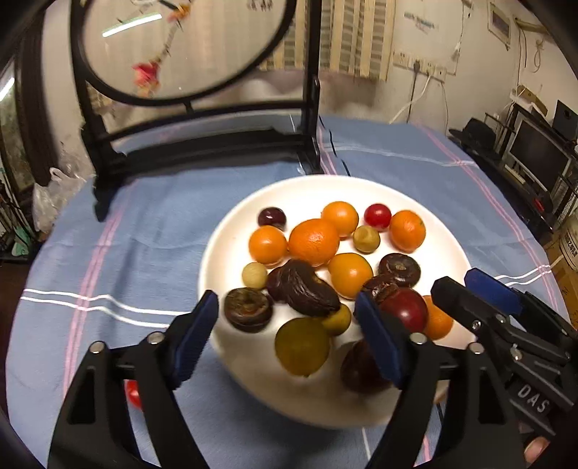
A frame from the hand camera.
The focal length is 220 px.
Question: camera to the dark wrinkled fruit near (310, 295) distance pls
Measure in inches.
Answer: Its depth is about 5.8 in.

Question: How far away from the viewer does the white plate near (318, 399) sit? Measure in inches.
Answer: I'd say 4.6 in.

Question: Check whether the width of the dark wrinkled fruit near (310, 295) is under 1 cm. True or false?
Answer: False.

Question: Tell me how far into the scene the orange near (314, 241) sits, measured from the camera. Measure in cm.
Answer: About 17.8 cm.

